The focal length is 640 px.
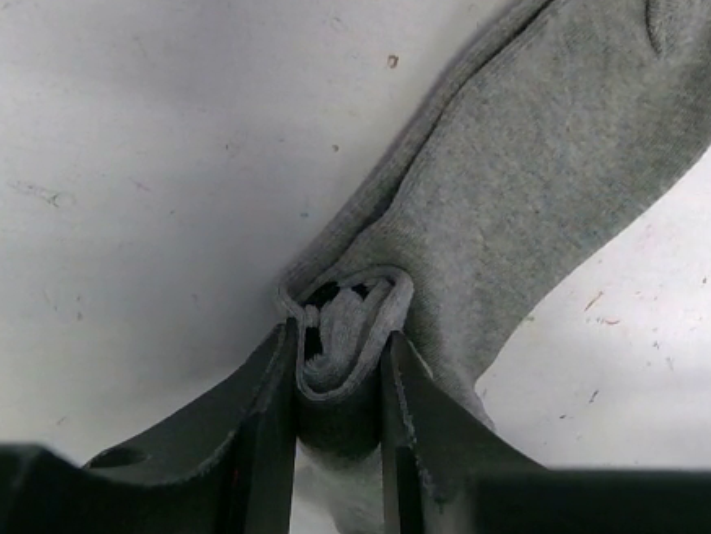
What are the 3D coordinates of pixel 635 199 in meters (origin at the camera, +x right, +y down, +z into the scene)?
(0.088, -0.021, 0.199)

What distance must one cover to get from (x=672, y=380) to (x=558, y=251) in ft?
0.41

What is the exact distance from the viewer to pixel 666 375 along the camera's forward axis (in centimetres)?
27.0

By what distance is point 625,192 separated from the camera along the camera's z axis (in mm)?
195

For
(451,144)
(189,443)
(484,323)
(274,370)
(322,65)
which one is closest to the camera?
(189,443)

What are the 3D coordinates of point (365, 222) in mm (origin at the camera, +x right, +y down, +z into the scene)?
(2, -11, 158)

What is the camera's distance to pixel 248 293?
15.3cm

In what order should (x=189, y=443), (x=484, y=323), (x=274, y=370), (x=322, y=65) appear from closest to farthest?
1. (x=189, y=443)
2. (x=274, y=370)
3. (x=322, y=65)
4. (x=484, y=323)

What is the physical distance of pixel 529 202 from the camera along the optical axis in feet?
0.58

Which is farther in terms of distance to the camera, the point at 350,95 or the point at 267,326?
the point at 267,326

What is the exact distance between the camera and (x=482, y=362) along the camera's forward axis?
20.5 cm

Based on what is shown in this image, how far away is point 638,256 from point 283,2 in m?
0.15

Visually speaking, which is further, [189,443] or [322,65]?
[322,65]

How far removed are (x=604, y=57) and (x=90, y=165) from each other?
0.13 metres

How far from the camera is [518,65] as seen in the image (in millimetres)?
154

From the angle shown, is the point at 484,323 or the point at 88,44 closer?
the point at 88,44

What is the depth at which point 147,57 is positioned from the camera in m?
0.12

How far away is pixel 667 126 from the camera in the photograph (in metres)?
0.19

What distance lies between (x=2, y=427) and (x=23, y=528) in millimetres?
126

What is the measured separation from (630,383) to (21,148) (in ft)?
0.77

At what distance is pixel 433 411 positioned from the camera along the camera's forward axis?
3.68 inches

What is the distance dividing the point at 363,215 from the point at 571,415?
0.14 meters

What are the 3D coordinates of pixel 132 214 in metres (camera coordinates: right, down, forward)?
(-0.046, -0.011, 0.131)
